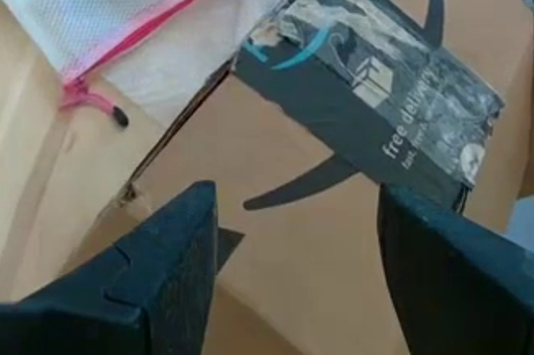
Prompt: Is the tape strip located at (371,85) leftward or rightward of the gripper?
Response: right

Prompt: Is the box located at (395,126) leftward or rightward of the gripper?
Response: right

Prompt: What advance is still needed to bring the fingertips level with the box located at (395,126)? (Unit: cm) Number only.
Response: 9.4

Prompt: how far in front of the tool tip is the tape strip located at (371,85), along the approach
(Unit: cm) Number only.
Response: 10.2

